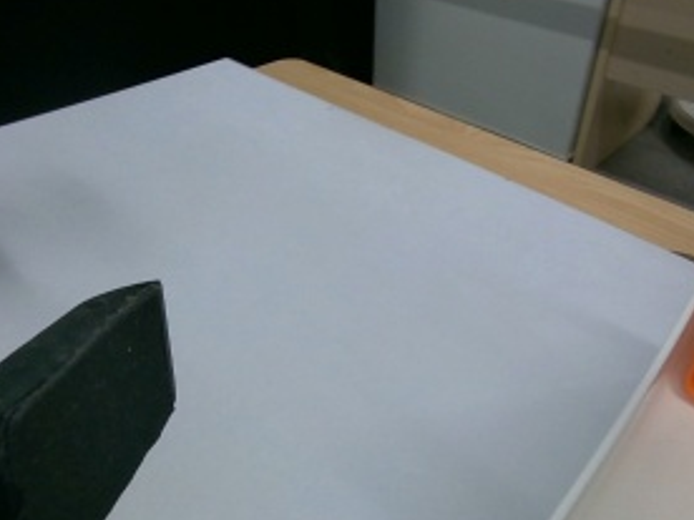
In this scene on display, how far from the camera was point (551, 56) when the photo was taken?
1.417m

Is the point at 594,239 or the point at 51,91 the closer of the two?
the point at 594,239

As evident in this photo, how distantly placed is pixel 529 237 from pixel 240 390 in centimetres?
22.5

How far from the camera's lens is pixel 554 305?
1.083ft

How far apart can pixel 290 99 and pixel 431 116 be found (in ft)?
0.496

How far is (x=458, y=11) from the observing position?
5.042 ft

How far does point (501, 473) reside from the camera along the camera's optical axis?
0.248 meters

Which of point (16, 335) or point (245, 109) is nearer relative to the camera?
point (16, 335)

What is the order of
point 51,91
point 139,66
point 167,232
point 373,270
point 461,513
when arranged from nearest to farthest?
point 461,513, point 373,270, point 167,232, point 51,91, point 139,66

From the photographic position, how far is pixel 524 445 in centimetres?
25.7

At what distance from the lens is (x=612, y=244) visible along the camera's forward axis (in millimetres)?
374

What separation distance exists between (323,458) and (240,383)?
2.56 inches

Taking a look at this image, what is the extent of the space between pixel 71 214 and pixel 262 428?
0.836 ft

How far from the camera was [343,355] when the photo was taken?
0.308 metres

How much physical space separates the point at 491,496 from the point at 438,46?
1.611 meters

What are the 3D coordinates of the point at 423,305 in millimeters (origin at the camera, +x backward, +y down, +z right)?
(-336, 28, 48)

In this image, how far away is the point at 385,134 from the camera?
1.691 feet

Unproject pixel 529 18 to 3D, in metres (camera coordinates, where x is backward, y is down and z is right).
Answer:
(-1.406, -0.636, 0.481)

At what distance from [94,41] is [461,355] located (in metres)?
1.068

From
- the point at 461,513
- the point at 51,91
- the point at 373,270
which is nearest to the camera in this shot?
the point at 461,513

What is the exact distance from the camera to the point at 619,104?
1521 millimetres

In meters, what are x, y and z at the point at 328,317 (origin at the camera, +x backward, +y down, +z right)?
(-0.332, 0.035, -0.011)

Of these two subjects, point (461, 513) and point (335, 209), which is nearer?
point (461, 513)
